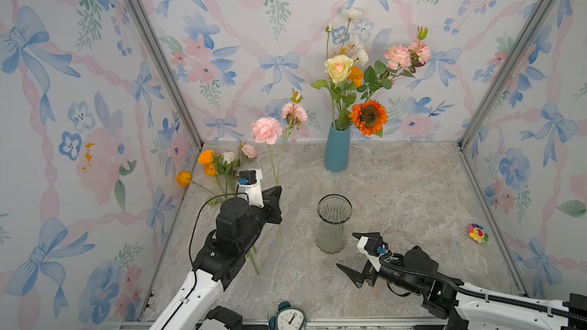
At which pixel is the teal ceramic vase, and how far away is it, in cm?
(337, 149), 109.0 cm
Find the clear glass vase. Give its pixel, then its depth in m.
(331, 232), 0.909 m
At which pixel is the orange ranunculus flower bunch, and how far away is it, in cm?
(206, 158), 111.6 cm
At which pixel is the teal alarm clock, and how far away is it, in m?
(289, 322), 0.752 m
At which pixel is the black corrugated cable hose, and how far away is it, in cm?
(448, 280), 52.0 cm
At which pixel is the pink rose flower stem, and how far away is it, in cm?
(253, 153), 114.7 cm
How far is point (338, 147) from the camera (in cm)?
109.0
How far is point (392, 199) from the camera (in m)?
1.057
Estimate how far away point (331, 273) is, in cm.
87.9
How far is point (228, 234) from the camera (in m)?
0.535
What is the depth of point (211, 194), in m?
1.058
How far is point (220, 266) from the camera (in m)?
0.529
